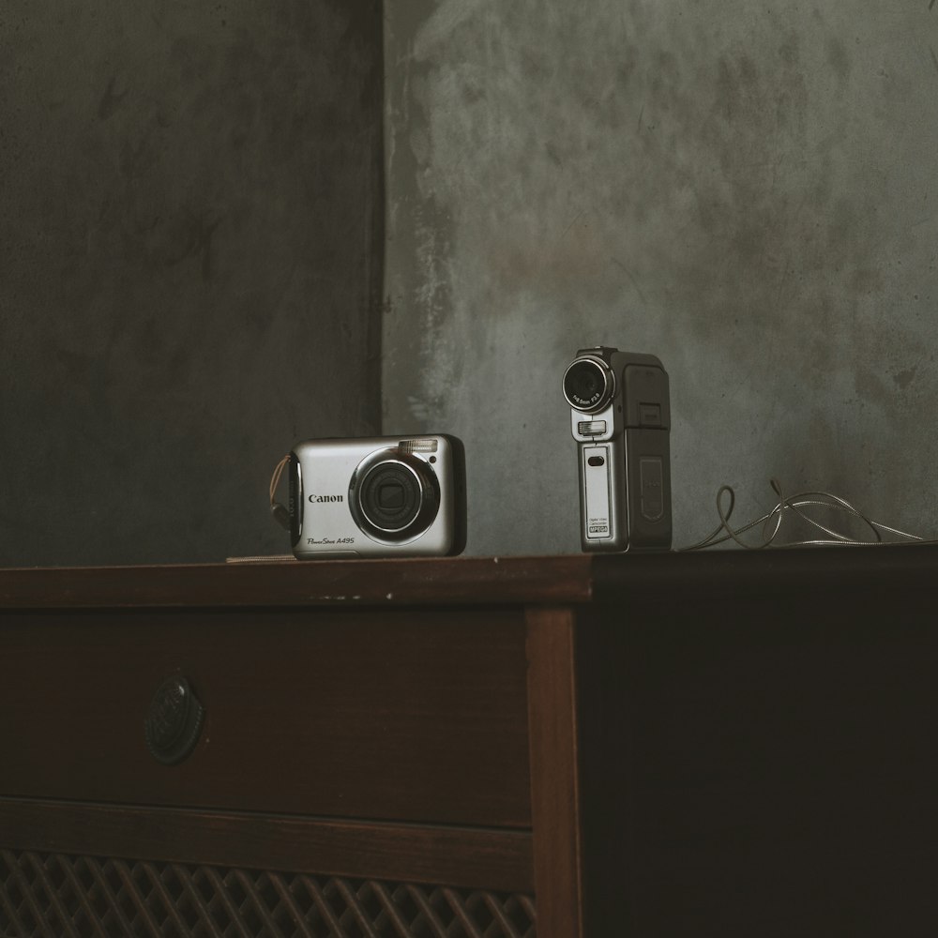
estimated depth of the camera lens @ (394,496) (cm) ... 97
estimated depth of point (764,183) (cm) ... 124
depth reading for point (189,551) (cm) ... 133
